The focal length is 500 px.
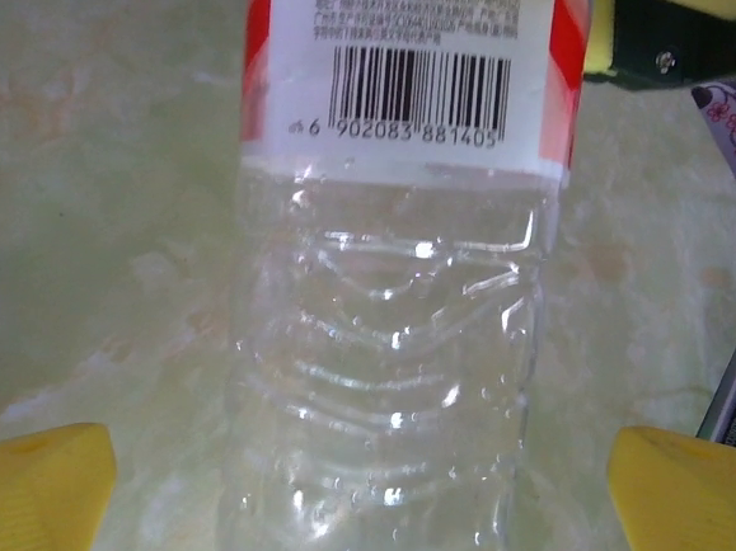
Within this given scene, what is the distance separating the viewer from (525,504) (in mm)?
256

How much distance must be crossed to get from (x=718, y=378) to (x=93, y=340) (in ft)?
1.408

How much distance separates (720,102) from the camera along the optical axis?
533 millimetres

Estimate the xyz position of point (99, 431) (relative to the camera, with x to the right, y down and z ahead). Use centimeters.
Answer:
(-5.0, 2.9, 9.2)

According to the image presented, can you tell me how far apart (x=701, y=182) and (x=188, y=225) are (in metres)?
0.454

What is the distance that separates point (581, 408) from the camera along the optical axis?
0.967ft

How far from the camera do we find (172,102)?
20.0 centimetres

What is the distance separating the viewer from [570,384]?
29.4 cm

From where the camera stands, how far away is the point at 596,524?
0.280 meters

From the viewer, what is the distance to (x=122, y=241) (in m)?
0.179

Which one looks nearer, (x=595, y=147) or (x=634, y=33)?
(x=634, y=33)

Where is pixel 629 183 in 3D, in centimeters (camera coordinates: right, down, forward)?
(20.0, -7.1, 38.3)

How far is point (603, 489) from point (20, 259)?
0.308 m

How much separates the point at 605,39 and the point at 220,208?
146mm

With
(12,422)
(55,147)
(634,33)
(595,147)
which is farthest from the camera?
(595,147)

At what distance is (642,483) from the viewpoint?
8.3 cm

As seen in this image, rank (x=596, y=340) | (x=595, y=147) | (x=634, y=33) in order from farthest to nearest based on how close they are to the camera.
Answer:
(x=595, y=147) > (x=596, y=340) > (x=634, y=33)

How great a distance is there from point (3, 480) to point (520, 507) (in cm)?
24.2

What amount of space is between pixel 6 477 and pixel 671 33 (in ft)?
0.546

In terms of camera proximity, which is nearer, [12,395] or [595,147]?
[12,395]

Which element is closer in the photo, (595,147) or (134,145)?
(134,145)

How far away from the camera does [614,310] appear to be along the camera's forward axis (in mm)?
334

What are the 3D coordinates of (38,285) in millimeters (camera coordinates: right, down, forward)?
(-110, 3, 162)
